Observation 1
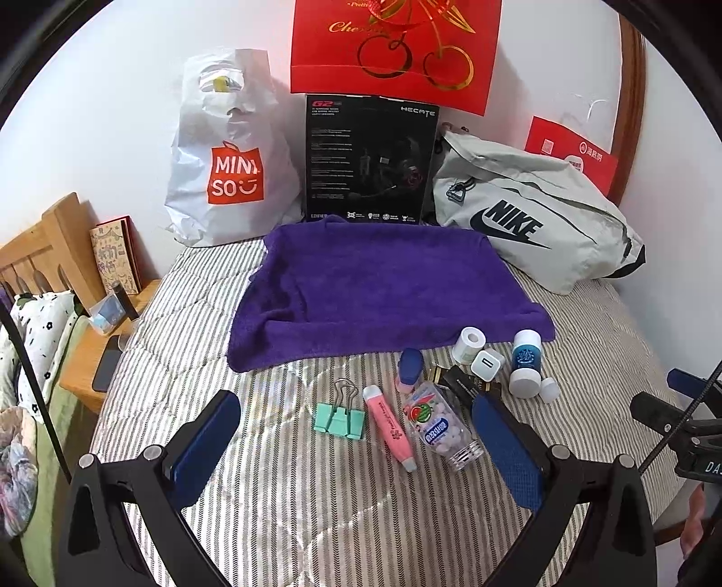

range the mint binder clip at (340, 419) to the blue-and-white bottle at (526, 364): 19.6 cm
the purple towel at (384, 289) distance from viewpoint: 35.6 cm
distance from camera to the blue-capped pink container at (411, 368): 24.0 cm
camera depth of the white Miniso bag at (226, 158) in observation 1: 31.1 cm
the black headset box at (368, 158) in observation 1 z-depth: 40.1 cm
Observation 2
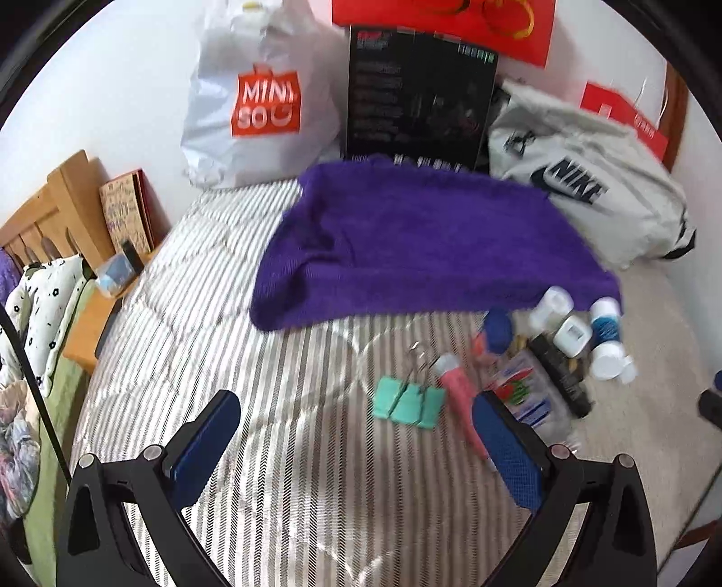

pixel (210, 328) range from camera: 20.4 cm
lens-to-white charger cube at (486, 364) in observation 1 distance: 25.6 cm
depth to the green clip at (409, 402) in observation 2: 16.1 cm
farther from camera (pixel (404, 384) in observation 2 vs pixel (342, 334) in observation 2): pixel (342, 334) in observation 2
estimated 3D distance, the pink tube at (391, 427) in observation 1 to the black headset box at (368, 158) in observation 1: 39.2 cm
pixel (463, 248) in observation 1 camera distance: 43.0 cm
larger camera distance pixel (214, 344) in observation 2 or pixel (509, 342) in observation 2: pixel (214, 344) in observation 2
